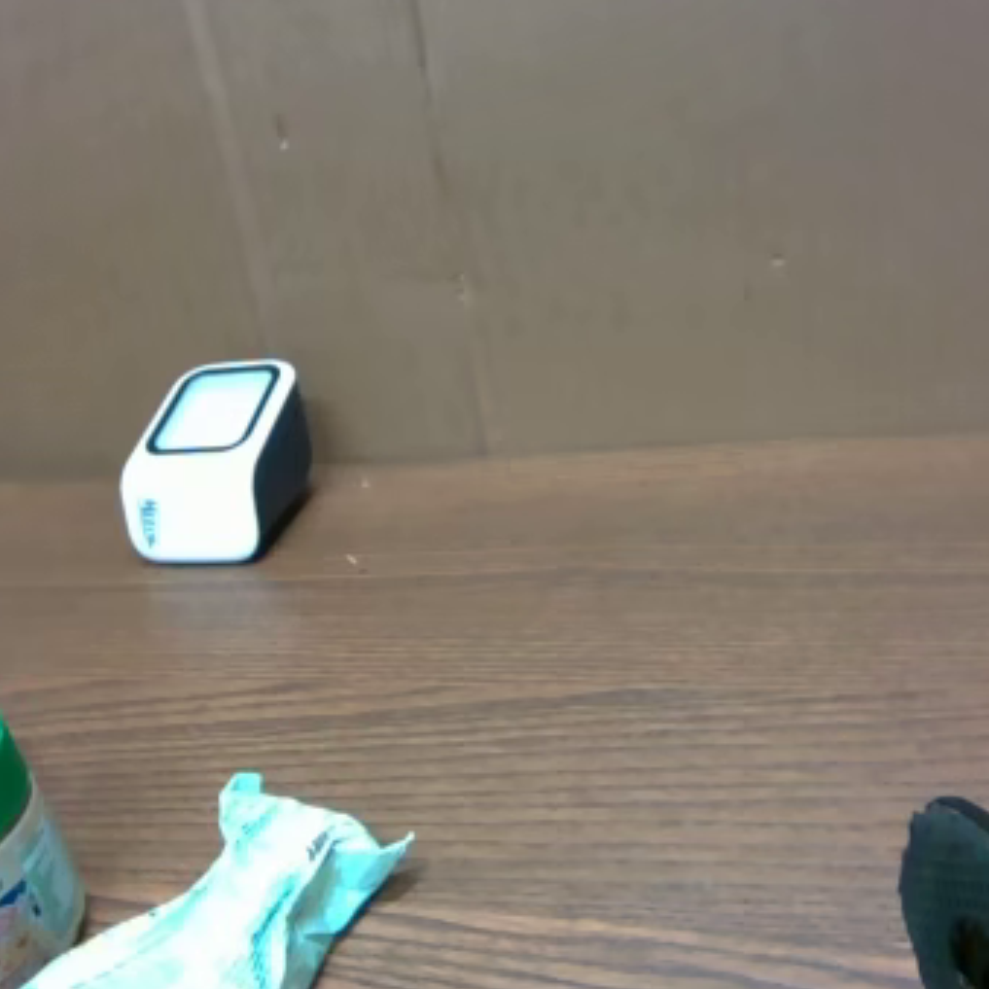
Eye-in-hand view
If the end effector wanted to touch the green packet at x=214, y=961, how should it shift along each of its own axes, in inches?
Shift 2.8 inches to the left, 6.6 inches down and 4.8 inches forward.
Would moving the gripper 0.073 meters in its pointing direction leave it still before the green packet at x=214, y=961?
yep
